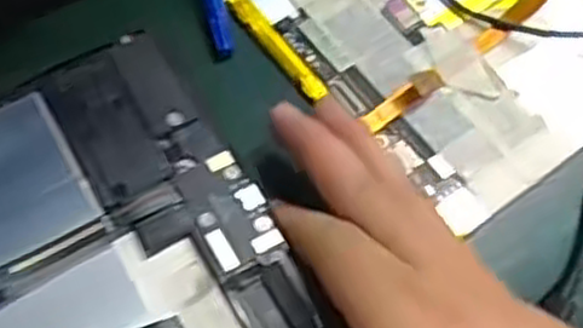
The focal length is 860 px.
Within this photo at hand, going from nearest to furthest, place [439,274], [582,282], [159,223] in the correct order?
[439,274], [159,223], [582,282]

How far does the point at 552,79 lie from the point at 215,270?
153 millimetres

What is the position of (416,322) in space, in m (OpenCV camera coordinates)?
(0.033, 0.043, 0.239)

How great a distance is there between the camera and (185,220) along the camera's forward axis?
0.275 metres

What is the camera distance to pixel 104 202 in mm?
274

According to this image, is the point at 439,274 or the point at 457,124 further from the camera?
the point at 457,124

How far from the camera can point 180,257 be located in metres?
0.271

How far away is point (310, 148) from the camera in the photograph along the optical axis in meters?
0.282

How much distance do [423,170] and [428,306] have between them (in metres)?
0.083

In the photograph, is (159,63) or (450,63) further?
(450,63)

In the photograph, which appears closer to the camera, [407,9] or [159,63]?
[159,63]

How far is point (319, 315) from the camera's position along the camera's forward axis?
10.53 inches

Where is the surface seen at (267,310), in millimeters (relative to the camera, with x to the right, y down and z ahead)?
(-7, 45, 266)

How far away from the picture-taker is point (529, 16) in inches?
13.63

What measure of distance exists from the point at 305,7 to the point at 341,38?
0.019 meters

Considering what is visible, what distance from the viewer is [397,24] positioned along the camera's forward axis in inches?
13.32

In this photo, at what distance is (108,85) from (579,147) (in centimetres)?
17.3

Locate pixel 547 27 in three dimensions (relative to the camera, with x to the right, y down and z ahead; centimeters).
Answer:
(10.0, -5.4, 34.6)

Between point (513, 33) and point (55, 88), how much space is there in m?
0.176

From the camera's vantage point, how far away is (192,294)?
0.266 metres

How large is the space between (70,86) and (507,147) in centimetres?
15.8

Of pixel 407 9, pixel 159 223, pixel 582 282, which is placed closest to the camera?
pixel 159 223

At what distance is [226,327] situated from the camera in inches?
10.35
